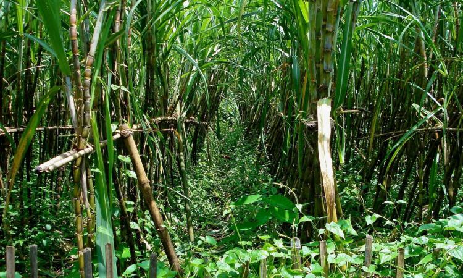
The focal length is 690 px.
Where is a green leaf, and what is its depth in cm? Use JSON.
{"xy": [26, 143], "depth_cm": 425.4}
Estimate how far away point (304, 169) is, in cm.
545.7
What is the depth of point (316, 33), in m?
5.037
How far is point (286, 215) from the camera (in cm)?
539.5
